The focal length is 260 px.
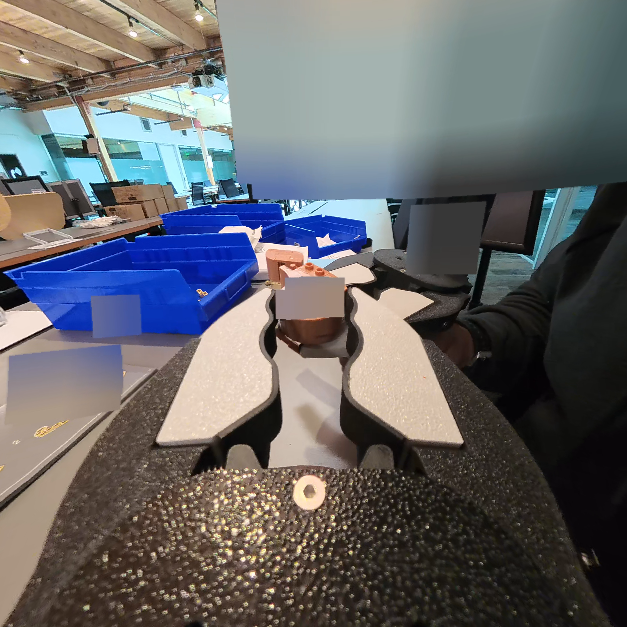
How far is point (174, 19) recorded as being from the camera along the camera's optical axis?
430.5 cm

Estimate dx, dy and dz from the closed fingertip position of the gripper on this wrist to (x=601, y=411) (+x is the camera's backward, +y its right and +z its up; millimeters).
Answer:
(-30, 190, -75)

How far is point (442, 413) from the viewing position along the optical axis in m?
0.068

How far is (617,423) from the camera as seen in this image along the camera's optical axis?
15.5cm

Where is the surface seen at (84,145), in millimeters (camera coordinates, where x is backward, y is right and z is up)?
(-4557, -3963, 2911)

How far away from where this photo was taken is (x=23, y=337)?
40.7 centimetres

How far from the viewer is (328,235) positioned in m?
0.986

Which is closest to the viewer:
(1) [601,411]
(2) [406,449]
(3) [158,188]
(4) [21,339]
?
(2) [406,449]

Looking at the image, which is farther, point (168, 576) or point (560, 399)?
point (560, 399)

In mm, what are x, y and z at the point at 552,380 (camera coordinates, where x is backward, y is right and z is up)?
(-221, 201, -57)

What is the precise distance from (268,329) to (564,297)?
0.276m

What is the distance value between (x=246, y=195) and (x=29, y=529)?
17.247ft

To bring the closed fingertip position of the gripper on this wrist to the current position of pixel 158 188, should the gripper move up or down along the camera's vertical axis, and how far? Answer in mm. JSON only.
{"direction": "up", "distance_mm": 1206}

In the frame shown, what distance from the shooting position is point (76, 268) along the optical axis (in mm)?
458

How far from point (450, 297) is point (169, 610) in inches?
7.25

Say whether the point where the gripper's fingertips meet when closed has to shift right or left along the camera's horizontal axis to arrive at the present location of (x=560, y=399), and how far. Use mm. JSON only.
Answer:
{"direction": "right", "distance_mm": 198}

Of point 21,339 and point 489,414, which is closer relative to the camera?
point 489,414

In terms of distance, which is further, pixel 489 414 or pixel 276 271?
pixel 276 271

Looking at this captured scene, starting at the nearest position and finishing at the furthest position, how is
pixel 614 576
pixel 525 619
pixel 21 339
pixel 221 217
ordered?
1. pixel 525 619
2. pixel 614 576
3. pixel 21 339
4. pixel 221 217

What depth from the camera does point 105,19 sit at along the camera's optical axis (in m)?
4.284

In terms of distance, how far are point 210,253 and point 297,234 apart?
0.423 m

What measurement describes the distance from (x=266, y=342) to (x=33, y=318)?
605 millimetres

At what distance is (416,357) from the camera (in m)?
0.085

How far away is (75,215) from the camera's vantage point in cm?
242.1

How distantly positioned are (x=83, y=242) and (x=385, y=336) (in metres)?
2.141

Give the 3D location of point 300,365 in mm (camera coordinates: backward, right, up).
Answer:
(-304, -15, -60)

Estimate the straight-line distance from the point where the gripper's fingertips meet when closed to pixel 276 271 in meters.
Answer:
0.029
